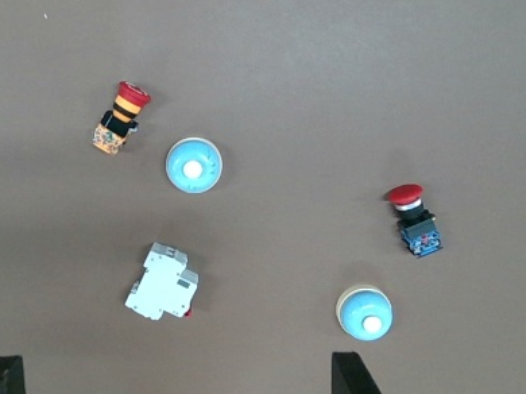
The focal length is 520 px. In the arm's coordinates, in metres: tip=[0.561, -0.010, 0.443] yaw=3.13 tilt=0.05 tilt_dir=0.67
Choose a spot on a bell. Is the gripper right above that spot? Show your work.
Bell: at (192, 163)
Where the gripper would land: (213, 171)
Gap right in the image ≈ -0.023 m
Gap up in the image ≈ 0.010 m
Image right, in the arm's axes = (cos(yaw), sin(yaw)) = (cos(3.13), sin(3.13)) = (-1.000, 0.012)
Image up, in the arm's axes = (-sin(yaw), cos(yaw)) = (-0.012, -1.000)
Move = gap right × image right + gap up × image up = -0.023 × (-1.000, 0.012) + 0.010 × (-0.012, -1.000) = (0.023, -0.010) m
New position = tip + move = (0.561, -0.010) + (0.023, -0.010) = (0.584, -0.020) m
Length of the move = √(0.023² + (-0.010)²) = 0.025 m
Lined up (within 0.02 m)? 0.025 ≥ 0.02, so no
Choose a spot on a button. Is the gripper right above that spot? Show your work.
Button: at (119, 116)
Where the gripper would land: (213, 171)
Gap right in the image ≈ -0.103 m
Gap up in the image ≈ 0.061 m
Image right, in the arm's axes = (cos(yaw), sin(yaw)) = (cos(3.13), sin(3.13)) = (-1.000, 0.012)
Image up, in the arm's axes = (-sin(yaw), cos(yaw)) = (-0.012, -1.000)
Move = gap right × image right + gap up × image up = -0.103 × (-1.000, 0.012) + 0.061 × (-0.012, -1.000) = (0.102, -0.062) m
New position = tip + move = (0.561, -0.010) + (0.102, -0.062) = (0.663, -0.072) m
Length of the move = √(0.102² + (-0.062)²) = 0.119 m
Lined up (within 0.02 m)? 0.119 ≥ 0.02, so no
